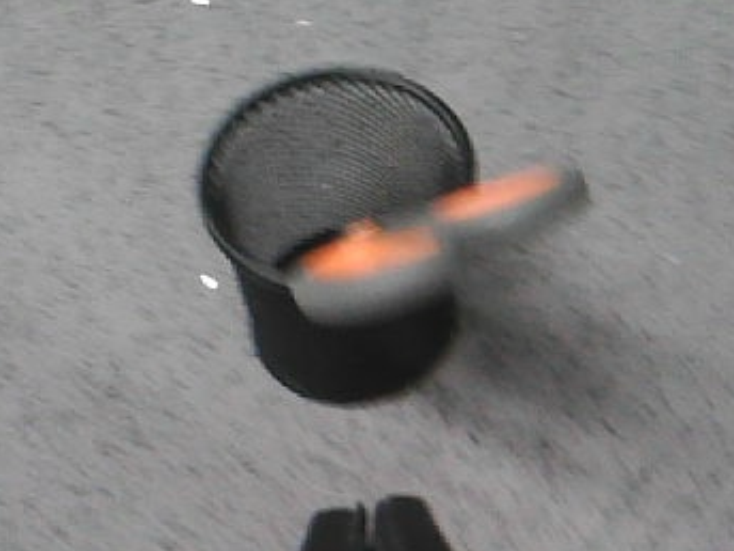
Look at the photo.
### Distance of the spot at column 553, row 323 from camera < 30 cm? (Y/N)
N

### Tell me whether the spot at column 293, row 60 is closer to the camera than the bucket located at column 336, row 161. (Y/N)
N

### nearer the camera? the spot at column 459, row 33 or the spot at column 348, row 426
the spot at column 348, row 426

